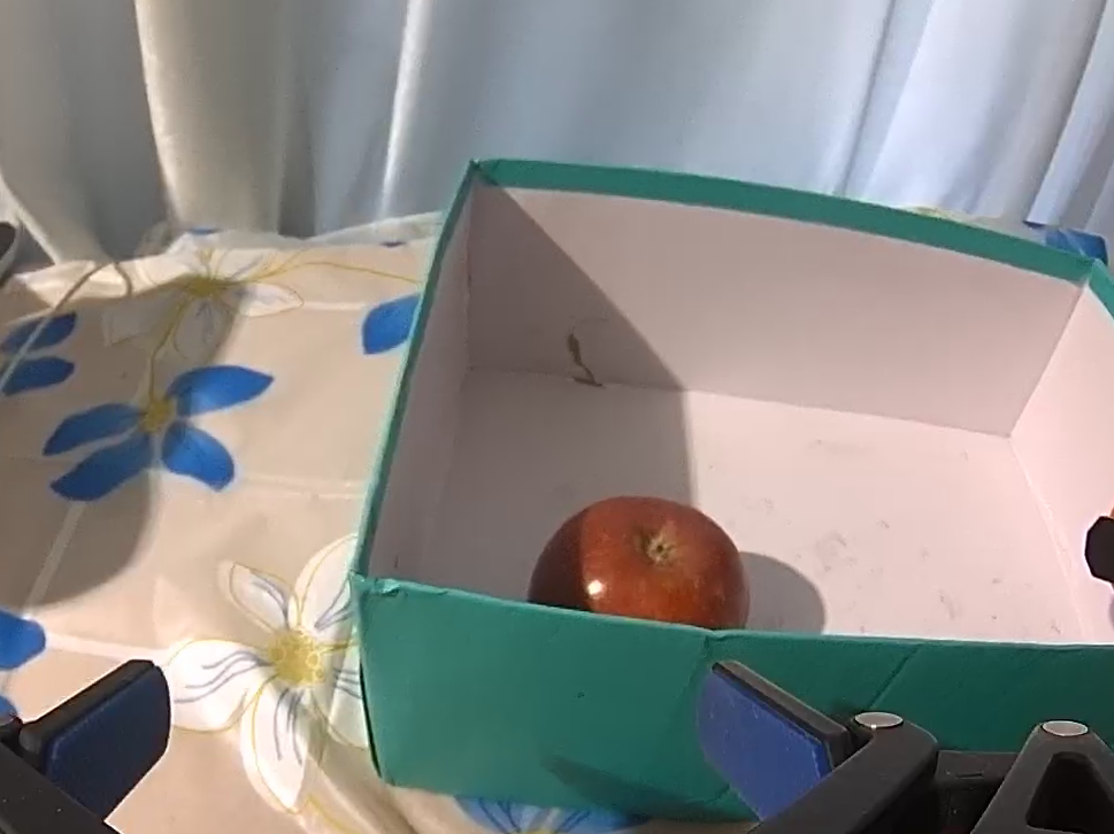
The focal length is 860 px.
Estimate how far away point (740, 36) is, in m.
0.453
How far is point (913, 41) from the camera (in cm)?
45.5
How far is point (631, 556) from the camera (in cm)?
24.9
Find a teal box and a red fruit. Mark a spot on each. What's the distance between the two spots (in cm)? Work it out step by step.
Teal box: pixel (909, 406), depth ≈ 36.4 cm
Red fruit: pixel (629, 556), depth ≈ 24.9 cm
Offset across the image ≈ 17.8 cm
Depth offset = 36.4 − 24.9 = 11.5 cm
Straight-line distance = √(offset across the image² + depth offset²) = √(17.8² + 11.5²) = 21.2 cm
